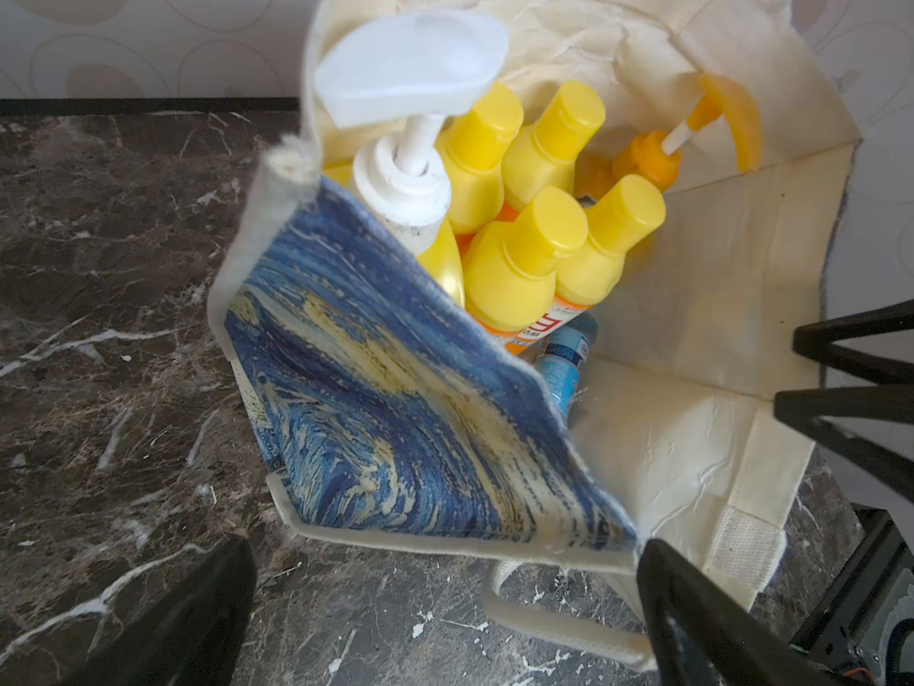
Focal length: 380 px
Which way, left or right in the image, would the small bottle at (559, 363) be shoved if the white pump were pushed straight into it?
right
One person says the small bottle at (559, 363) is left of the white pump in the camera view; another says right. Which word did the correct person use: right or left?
right
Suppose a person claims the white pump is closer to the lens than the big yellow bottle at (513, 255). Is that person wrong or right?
right
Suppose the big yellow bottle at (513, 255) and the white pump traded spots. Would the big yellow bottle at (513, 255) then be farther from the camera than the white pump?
no
